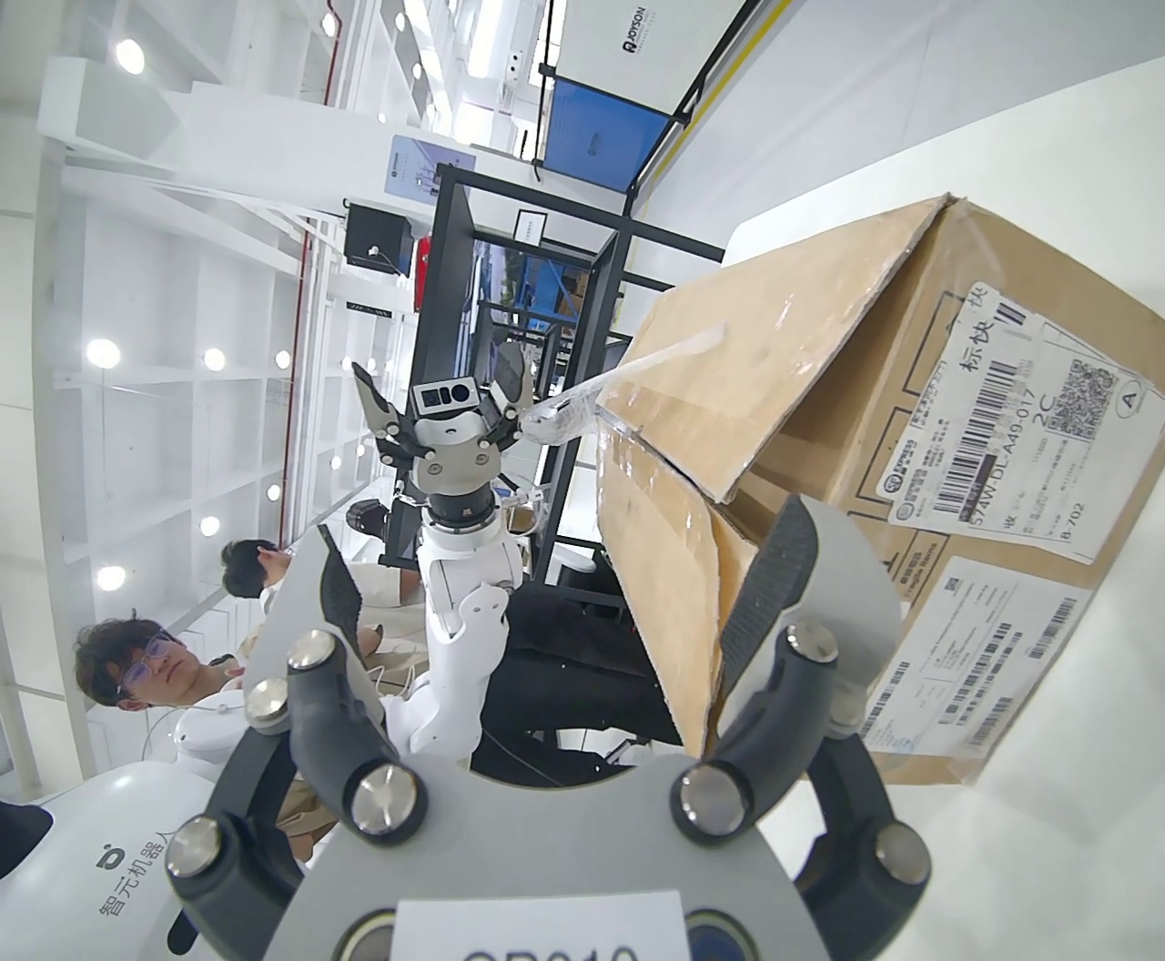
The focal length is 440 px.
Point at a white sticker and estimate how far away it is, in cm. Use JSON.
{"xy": [604, 925], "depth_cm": 5.7}
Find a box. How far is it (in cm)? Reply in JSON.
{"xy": [920, 369], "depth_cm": 14.8}
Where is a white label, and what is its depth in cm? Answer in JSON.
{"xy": [1029, 439], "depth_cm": 16.1}
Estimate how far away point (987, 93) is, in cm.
81.5
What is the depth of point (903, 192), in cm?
34.1
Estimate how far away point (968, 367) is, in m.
0.149
